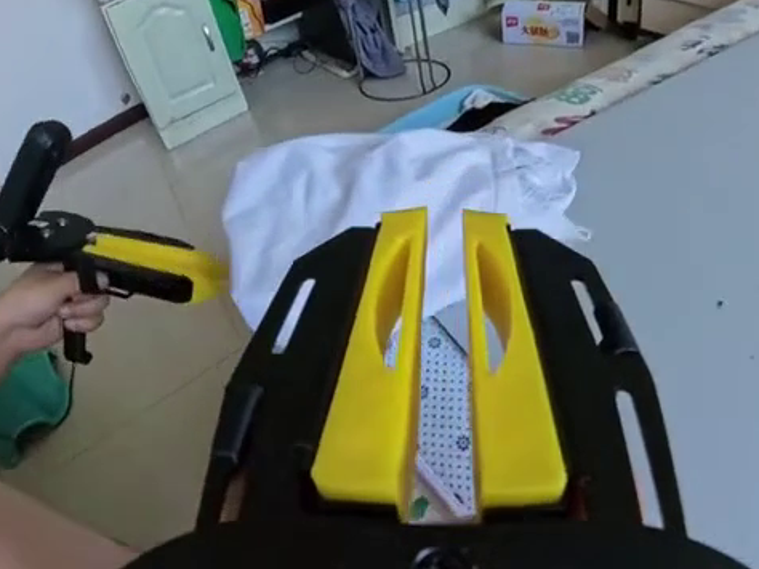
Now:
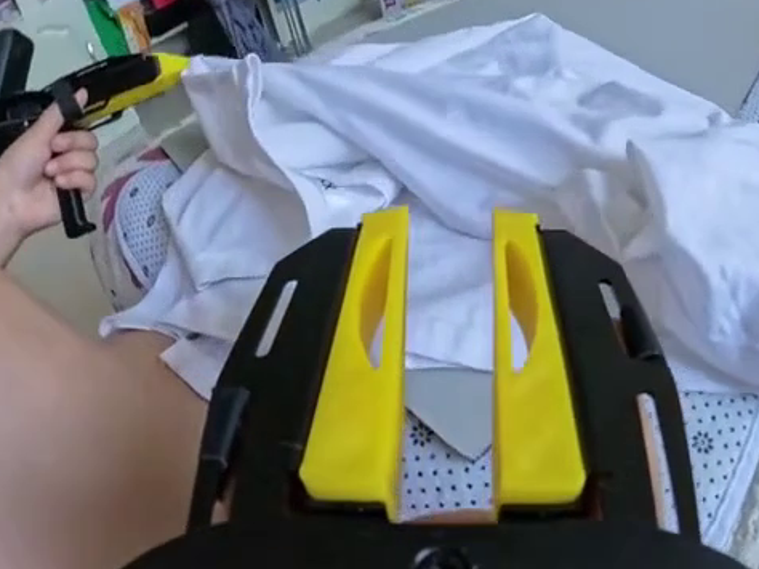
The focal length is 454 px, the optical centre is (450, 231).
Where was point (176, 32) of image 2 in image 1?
[291, 21]
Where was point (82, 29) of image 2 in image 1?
[199, 11]
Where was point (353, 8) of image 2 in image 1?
[473, 19]
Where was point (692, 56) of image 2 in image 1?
out of view
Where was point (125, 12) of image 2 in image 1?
out of view
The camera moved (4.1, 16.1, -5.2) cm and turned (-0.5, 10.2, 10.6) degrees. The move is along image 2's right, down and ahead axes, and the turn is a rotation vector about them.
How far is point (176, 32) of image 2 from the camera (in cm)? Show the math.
In image 1: (291, 21)
Lens distortion: too large to triangulate
Estimated depth ≈ 269.8 cm
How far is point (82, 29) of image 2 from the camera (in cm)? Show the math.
In image 1: (199, 11)
Lens distortion: too large to triangulate
Estimated depth ≈ 186.8 cm
